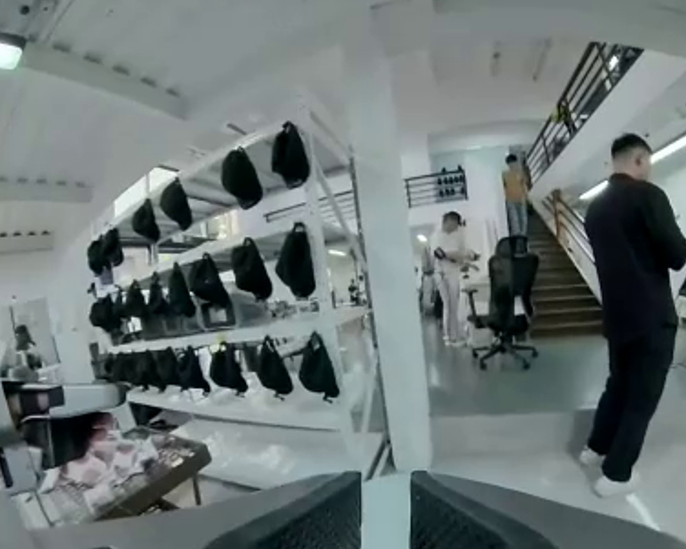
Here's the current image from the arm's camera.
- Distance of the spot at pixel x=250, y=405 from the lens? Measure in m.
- It's 1.339 meters away.
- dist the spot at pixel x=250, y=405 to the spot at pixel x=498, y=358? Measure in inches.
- Roughly 88.2 inches in a straight line.
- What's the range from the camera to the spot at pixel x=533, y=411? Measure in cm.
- The camera is 126.7 centimeters from the spot at pixel x=533, y=411.
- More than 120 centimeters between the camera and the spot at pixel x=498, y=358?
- Yes.
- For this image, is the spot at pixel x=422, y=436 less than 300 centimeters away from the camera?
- Yes.
